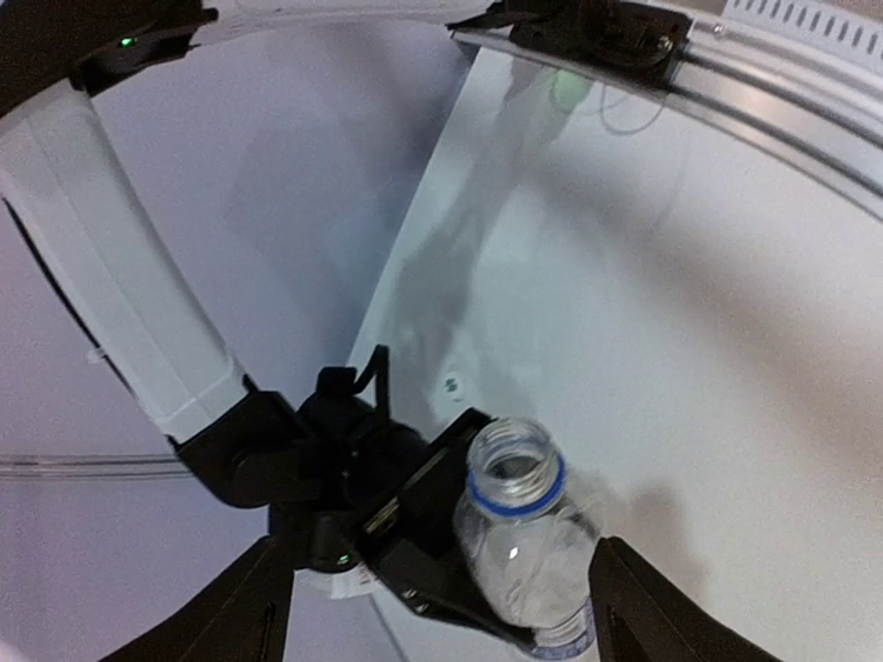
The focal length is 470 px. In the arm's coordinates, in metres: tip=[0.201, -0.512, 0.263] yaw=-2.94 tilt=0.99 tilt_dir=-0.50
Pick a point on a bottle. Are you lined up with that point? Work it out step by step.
Bottle: at (526, 516)
Going straight down, the gripper lands at: (739, 438)
Offset right in the image ~ -0.018 m
Offset up in the image ~ -0.001 m
Image right, in the arm's axes = (cos(yaw), sin(yaw)) = (cos(-2.94), sin(-2.94)) = (-0.980, -0.200)
Image up, in the arm's axes = (-sin(yaw), cos(yaw)) = (0.200, -0.980)
Move = offset right * image right + offset up * image up = -0.018 * (-0.980, -0.200) + (-0.001) * (0.200, -0.980) = (0.017, 0.005) m
Target = tip + move = (0.201, -0.512) + (0.017, 0.005) = (0.218, -0.507) m
Distance to move = sqrt(0.017**2 + 0.005**2) = 0.018 m
Lined up (within 0.02 m)? 0.018 < 0.02, so yes
